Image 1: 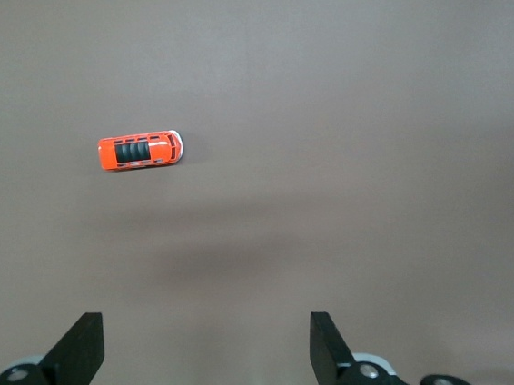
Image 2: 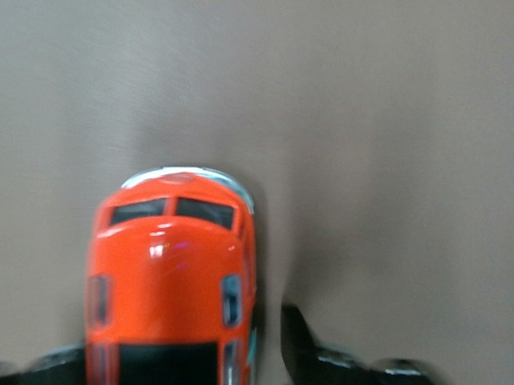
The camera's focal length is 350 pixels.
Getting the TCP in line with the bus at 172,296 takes 0 cm to the left and 4 cm up.
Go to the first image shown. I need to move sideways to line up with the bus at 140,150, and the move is 12 cm to the left.
